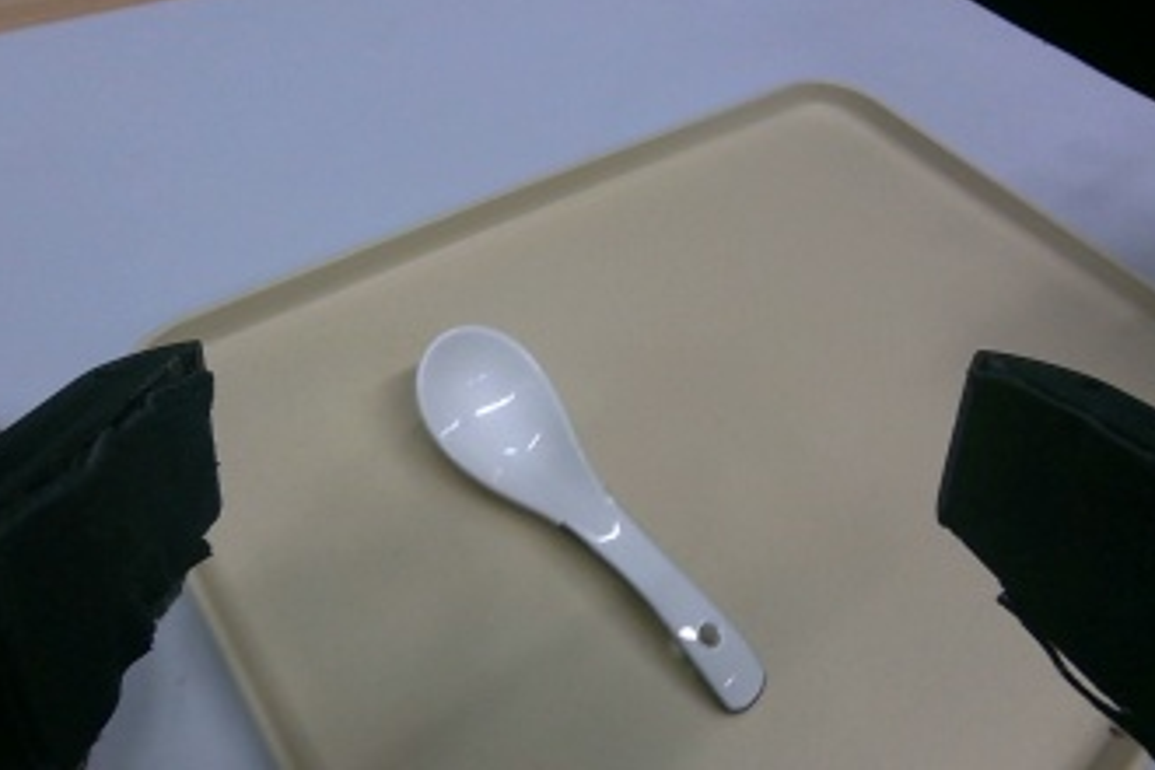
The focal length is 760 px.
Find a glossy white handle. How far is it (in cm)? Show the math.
Pixel: (705, 635)
Endpoints: (611, 529), (755, 696)
Size in the image = √((755 - 611)² + (696 - 529)²) = 221 px
Real size ≈ 5.8 cm
Depth = focal length × real size / size in the image = 760 × 5.8 / 221 = 19.9 cm
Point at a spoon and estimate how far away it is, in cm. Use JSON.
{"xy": [495, 411], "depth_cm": 23.9}
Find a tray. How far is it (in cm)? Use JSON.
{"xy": [757, 278], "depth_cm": 31.1}
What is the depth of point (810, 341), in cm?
29.3
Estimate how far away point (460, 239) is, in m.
0.301
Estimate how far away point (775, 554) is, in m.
0.236
